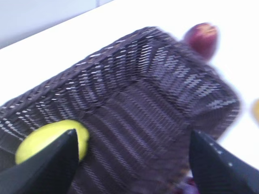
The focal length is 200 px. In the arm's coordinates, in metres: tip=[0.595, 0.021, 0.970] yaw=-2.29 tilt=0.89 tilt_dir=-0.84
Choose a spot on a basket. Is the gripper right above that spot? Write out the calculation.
Basket: at (162, 93)
Where the gripper would land: (110, 181)
Offset right in the image ≈ 0.089 m
Offset up in the image ≈ 0.156 m
Image right, in the arm's axes = (cos(yaw), sin(yaw)) = (cos(-2.29), sin(-2.29)) = (-0.659, -0.752)
Image up, in the arm's axes = (-sin(yaw), cos(yaw)) = (0.752, -0.659)
Move = offset right * image right + offset up * image up = 0.089 * (-0.659, -0.752) + 0.156 * (0.752, -0.659) = (0.059, -0.170) m
Target = tip + move = (0.595, 0.021) + (0.059, -0.170) = (0.654, -0.149) m
Length of the move = sqrt(0.059^2 + (-0.170)^2) = 0.180 m
Lined up (within 0.02 m)? 0.180 >= 0.02, so no
